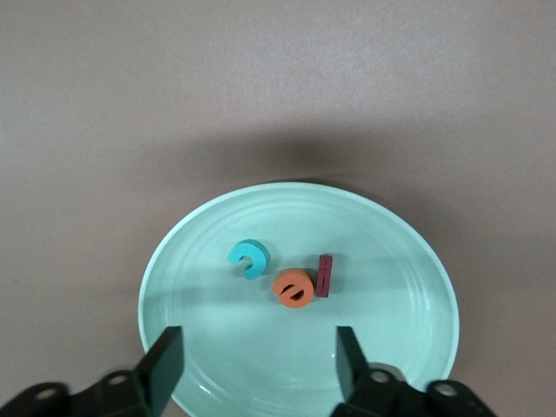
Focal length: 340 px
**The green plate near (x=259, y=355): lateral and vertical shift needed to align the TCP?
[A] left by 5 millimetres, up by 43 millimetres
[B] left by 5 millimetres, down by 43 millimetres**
[B]

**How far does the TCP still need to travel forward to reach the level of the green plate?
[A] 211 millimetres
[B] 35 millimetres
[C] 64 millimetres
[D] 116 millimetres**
[C]

